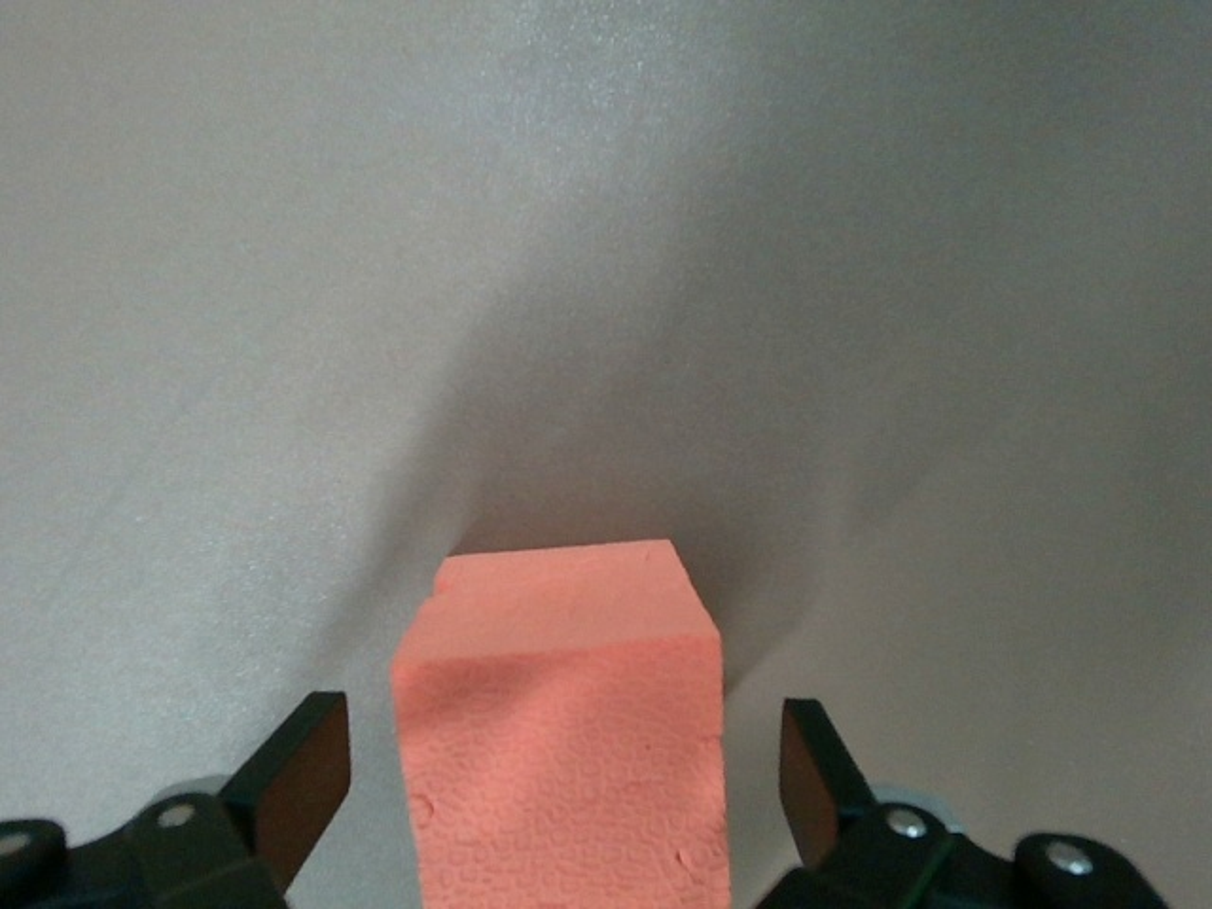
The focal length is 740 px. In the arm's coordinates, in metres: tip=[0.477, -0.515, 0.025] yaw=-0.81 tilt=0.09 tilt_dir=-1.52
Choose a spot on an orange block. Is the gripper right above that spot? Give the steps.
Orange block: pixel (563, 737)
Where the gripper would land: (565, 740)
Offset right in the image ≈ 0.000 m
Offset up in the image ≈ 0.020 m
Image right, in the arm's axes = (cos(yaw), sin(yaw)) = (cos(-0.81), sin(-0.81)) = (0.689, -0.724)
Image up, in the arm's axes = (-sin(yaw), cos(yaw)) = (0.724, 0.689)
Move = offset right × image right + offset up × image up = 0.000 × (0.689, -0.724) + 0.020 × (0.724, 0.689) = (0.014, 0.014) m
Target = tip + move = (0.477, -0.515) + (0.014, 0.014) = (0.491, -0.501) m
Length of the move = √(0.014² + 0.014²) = 0.01980 m
Lined up (within 0.02 m)? 0.01980 < 0.02, so yes
